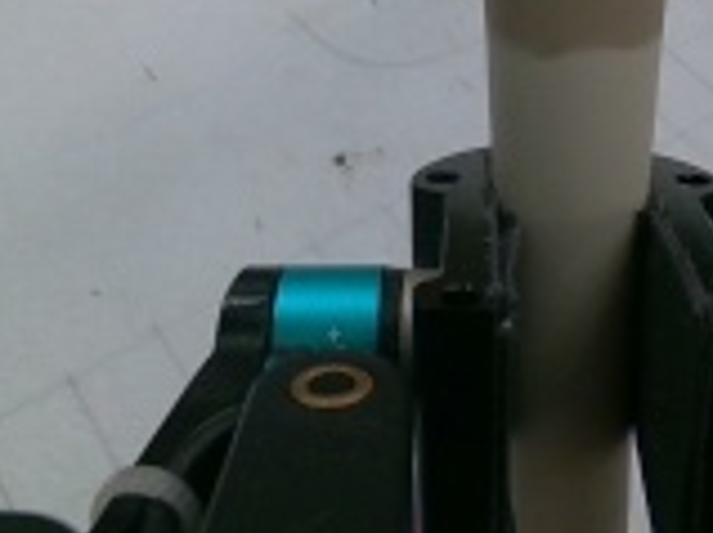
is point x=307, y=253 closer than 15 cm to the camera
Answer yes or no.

no

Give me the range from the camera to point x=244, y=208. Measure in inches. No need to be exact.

around 9 in

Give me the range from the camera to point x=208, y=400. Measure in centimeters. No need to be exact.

around 8 cm

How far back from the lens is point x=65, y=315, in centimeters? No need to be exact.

around 22 cm

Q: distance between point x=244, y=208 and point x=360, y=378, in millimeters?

around 167 mm

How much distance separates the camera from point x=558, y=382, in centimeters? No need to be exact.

around 9 cm

